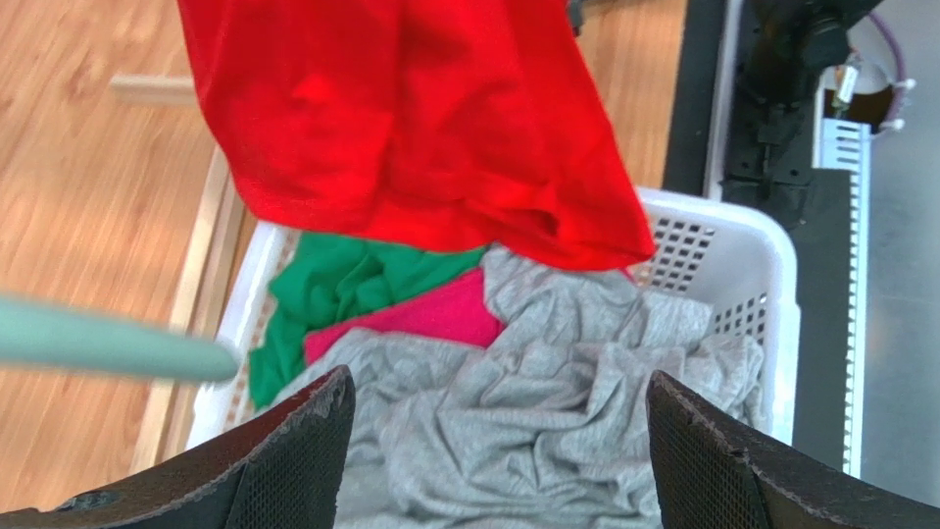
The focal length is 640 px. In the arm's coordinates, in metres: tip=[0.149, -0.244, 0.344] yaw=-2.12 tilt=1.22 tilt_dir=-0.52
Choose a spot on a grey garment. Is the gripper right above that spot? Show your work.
Grey garment: pixel (500, 456)
Going straight down, the gripper lands at: (532, 476)
Error right in the picture ≈ -0.018 m
Error up in the picture ≈ 0.011 m
Picture right, in the arm's axes = (cos(yaw), sin(yaw)) = (cos(-2.12), sin(-2.12)) = (-0.522, -0.853)
Picture up, in the arm's axes = (-sin(yaw), cos(yaw)) = (0.853, -0.522)
Move = error right × picture right + error up × picture up = -0.018 × (-0.522, -0.853) + 0.011 × (0.853, -0.522) = (0.019, 0.010) m
Target = tip + move = (0.149, -0.244) + (0.019, 0.010) = (0.168, -0.234) m
Length of the move = √(0.019² + 0.010²) = 0.021 m
Lined up (within 0.02 m)? 0.021 ≥ 0.02, so no
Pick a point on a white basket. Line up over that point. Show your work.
White basket: pixel (722, 263)
Going straight down, the gripper lands at: (532, 476)
Error right in the picture ≈ 0.132 m
Error up in the picture ≈ 0.148 m
Picture right, in the arm's axes = (cos(yaw), sin(yaw)) = (cos(-2.12), sin(-2.12)) = (-0.522, -0.853)
Picture up, in the arm's axes = (-sin(yaw), cos(yaw)) = (0.853, -0.522)
Move = error right × picture right + error up × picture up = 0.132 × (-0.522, -0.853) + 0.148 × (0.853, -0.522) = (0.057, -0.190) m
Target = tip + move = (0.149, -0.244) + (0.057, -0.190) = (0.206, -0.434) m
Length of the move = √(0.057² + (-0.190)²) = 0.198 m
Lined up before the move (within 0.02 m)? 0.198 ≥ 0.02, so no
